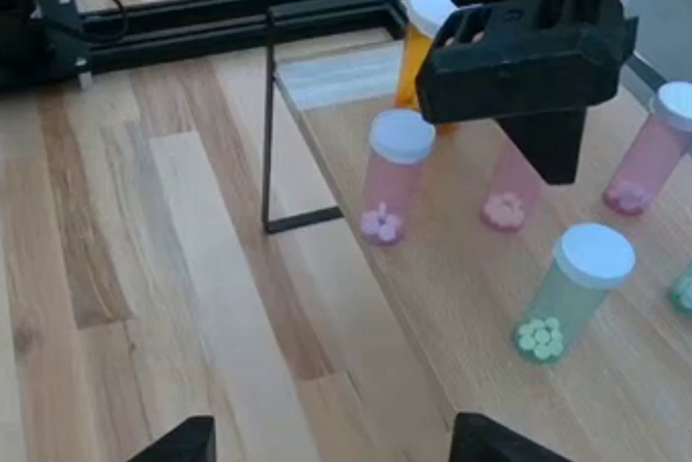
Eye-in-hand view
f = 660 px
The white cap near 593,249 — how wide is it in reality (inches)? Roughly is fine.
1 inch
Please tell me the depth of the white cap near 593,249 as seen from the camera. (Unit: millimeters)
239 millimeters
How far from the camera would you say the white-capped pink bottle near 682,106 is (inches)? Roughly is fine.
11 inches
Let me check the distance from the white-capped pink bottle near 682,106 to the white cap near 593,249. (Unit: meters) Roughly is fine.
0.10 meters
